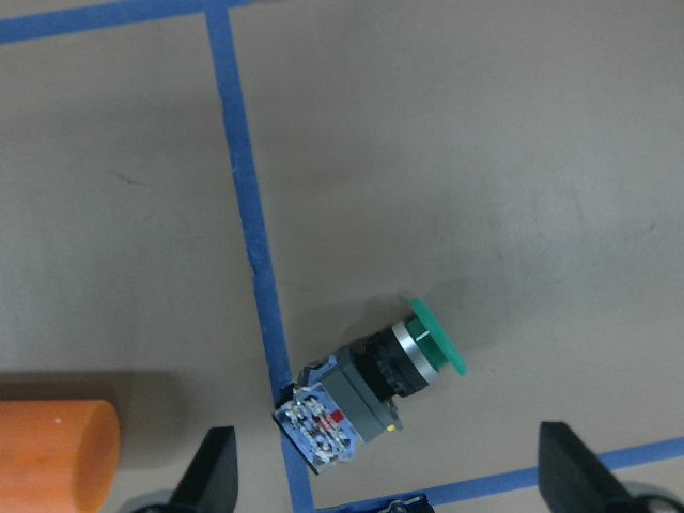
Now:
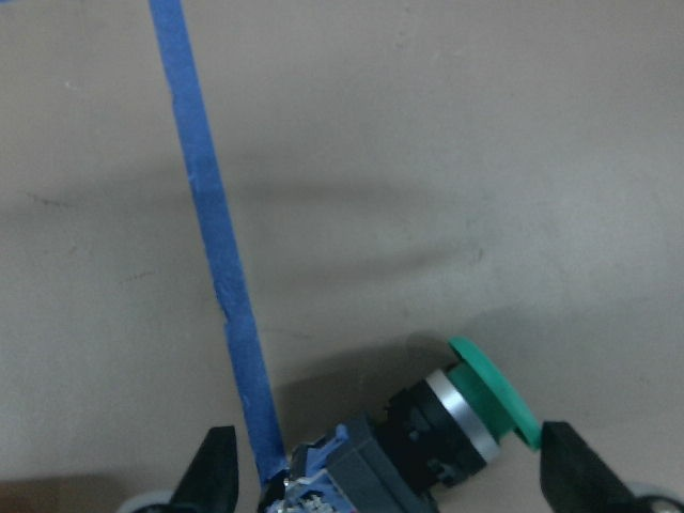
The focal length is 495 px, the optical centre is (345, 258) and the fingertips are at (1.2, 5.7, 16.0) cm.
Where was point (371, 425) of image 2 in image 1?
[353, 356]
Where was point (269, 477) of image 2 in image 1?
[282, 387]
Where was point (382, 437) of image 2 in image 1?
[359, 364]
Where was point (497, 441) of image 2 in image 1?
[436, 370]
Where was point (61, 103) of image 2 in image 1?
[141, 108]
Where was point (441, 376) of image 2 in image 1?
[402, 326]
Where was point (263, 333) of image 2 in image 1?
[279, 285]
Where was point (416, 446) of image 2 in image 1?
[381, 370]
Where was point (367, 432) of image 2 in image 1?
[349, 360]
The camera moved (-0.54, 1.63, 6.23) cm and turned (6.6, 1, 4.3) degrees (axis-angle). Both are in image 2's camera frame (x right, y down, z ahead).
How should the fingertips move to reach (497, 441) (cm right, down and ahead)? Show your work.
Same point in image 1: (436, 370)
Lens distortion: small
Corrected for the turn = (436, 370) rotated by (-6.6, -1, -4.3) degrees = (440, 424)
Shift in x = 440 - 497 = -57 px
Pixels from centre = 440 - 345 = 95 px
Depth = (focal length * move right - pixels from centre * move ahead) / shift = (495 * (-0.54) - 95 * 6.23) / (-57) = (-267.3 - 591.85) / (-57) = -859.15 / (-57) = 15.1 cm
Right of the camera = (x - centre x) * depth / focal length = (497 - 345) * 15.1 / 495 = 4.6 cm
Down from the camera = (y - centre y) * depth / focal length = (441 - 258) * 15.1 / 495 = 5.6 cm
Offset = (right, down, depth) - fingertips = (4.6, 5.6, 15.1) - (1.2, 5.7, 16.0) = (3.4, -0.1, -0.9) cm
If I closed now, would that point be between the fingertips? maybe
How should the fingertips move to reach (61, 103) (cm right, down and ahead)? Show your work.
Same point in image 1: (141, 108)
Lens distortion: small
Corrected for the turn = (141, 108) rotated by (-6.6, -1, -4.3) degrees = (128, 183)
Shift in y = 183 - 103 = 80 px
Pixels from centre = 183 - 258 = -75 px
Depth = (focal length * move down - pixels from centre * move ahead) / shift = (495 * 1.63 - (-75) * 6.23) / 80 = (806.85 - (-467.25)) / 80 = 1274.1 / 80 = 15.9 cm
Right of the camera = (x - centre x) * depth / focal length = (61 - 345) * 15.9 / 495 = -9.1 cm
Down from the camera = (y - centre y) * depth / focal length = (103 - 258) * 15.9 / 495 = -5.0 cm
Offset = (right, down, depth) - fingertips = (-9.1, -5.0, 15.9) - (1.2, 5.7, 16.0) = (-10.3, -10.7, -0.1) cm
If I closed now, would that point be between the fingertips? no
